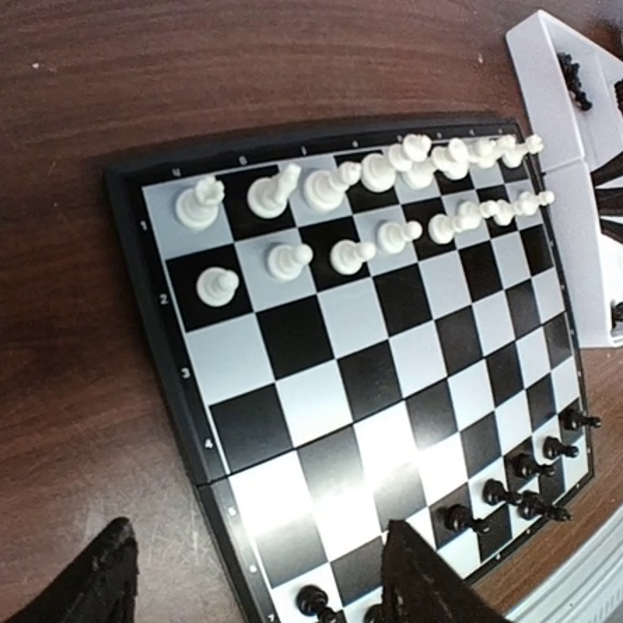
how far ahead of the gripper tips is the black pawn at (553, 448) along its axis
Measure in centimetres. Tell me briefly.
The black pawn at (553, 448) is 13.4 centimeters ahead.
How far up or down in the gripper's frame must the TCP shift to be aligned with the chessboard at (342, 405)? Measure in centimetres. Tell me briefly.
Move 4.5 centimeters down.
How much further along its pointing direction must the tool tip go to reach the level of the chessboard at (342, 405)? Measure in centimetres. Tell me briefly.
It's 11.2 centimeters.
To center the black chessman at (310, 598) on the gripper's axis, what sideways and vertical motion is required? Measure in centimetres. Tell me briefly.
The move is 2.4 centimeters right and 12.4 centimeters down.
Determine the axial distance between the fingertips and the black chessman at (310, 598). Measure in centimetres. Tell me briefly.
Approximately 5.6 centimeters.
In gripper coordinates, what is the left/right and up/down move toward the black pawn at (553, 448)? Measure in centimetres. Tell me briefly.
Shift 19.3 centimeters right and 10.8 centimeters down.
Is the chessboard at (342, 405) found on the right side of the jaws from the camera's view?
Yes.
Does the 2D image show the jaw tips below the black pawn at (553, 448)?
Yes.
